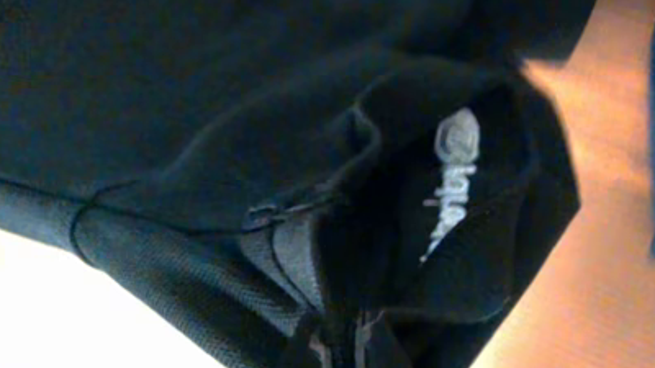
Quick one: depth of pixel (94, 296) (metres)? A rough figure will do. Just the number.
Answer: 0.43
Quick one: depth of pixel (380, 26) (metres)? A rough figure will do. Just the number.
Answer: 0.30
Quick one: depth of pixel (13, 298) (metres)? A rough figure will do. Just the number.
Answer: 0.46
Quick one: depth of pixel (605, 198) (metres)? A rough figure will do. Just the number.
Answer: 0.30
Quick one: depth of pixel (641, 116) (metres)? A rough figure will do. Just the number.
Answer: 0.28
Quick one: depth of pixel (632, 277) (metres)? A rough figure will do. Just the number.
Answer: 0.31
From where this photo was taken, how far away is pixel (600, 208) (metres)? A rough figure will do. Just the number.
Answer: 0.30
